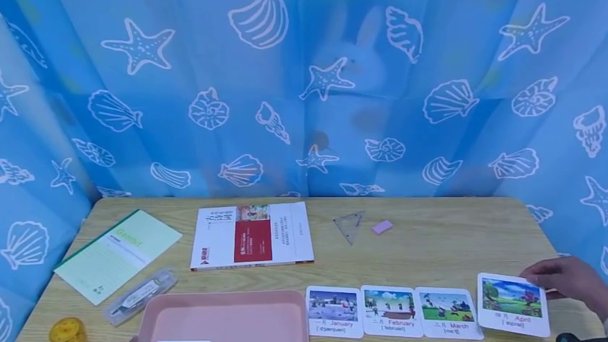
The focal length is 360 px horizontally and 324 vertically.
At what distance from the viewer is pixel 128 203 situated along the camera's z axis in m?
0.823

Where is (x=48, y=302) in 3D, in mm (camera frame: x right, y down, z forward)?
(-459, 262, 615)

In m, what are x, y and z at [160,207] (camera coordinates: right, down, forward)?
(-0.330, 0.093, 0.808)

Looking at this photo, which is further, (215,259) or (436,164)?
(436,164)

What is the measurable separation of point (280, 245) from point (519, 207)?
1.859 feet

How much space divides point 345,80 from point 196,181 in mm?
396

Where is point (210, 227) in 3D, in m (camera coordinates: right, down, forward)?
(-0.196, 0.133, 0.744)

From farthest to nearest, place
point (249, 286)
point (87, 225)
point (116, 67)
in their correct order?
point (87, 225) > point (249, 286) > point (116, 67)

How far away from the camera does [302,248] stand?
0.714 meters

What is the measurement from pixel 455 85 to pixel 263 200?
46.5cm

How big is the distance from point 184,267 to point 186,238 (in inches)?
3.09

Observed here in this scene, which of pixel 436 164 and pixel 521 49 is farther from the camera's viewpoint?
pixel 436 164

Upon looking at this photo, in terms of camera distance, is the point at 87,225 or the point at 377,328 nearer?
the point at 377,328

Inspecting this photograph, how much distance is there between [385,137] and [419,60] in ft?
0.593

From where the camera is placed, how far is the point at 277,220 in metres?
0.769

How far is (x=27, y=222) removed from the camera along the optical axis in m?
0.627

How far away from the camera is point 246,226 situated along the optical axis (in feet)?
2.468

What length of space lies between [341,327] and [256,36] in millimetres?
544

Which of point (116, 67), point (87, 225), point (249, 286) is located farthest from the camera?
point (87, 225)

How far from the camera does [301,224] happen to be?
76.1cm

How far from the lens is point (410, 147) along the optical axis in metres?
0.736

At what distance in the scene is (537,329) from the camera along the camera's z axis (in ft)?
1.813

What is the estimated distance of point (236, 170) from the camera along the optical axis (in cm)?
76.5
